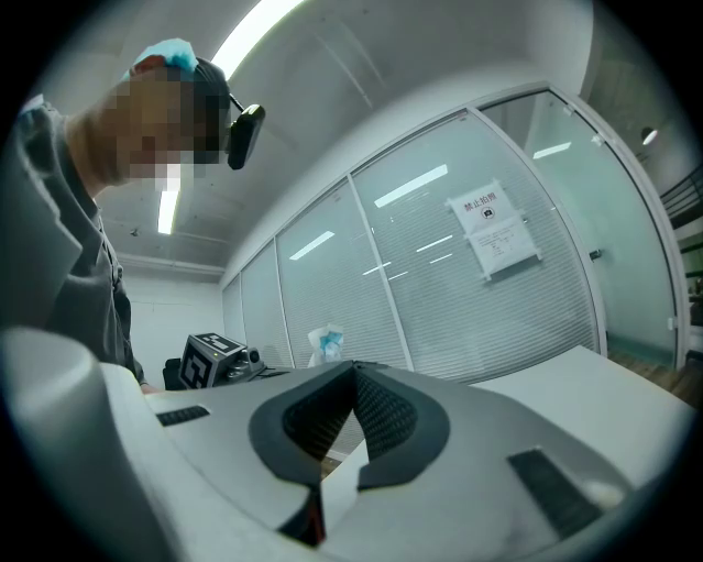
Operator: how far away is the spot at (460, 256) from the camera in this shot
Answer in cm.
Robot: roughly 78.6 cm
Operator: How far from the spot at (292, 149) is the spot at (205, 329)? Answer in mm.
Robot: roughly 3342 mm
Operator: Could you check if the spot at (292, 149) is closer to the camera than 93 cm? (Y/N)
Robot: N
